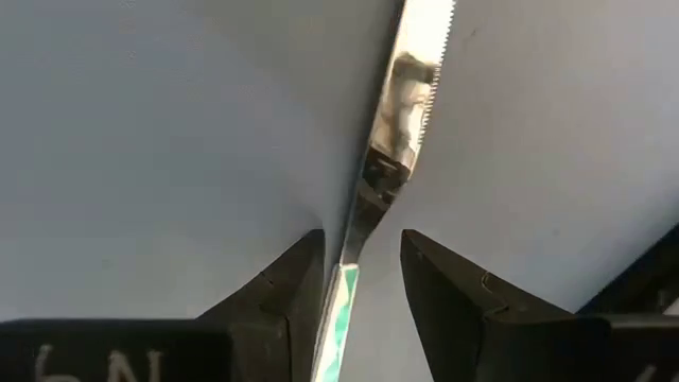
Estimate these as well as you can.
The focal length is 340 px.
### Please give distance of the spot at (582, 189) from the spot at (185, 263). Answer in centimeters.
about 13.8 cm

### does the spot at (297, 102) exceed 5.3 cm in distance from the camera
yes

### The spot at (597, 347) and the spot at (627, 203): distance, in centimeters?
about 12.2 cm

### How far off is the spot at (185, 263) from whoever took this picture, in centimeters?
about 10.5 cm

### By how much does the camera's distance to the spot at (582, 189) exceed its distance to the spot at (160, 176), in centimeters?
about 3.0 cm

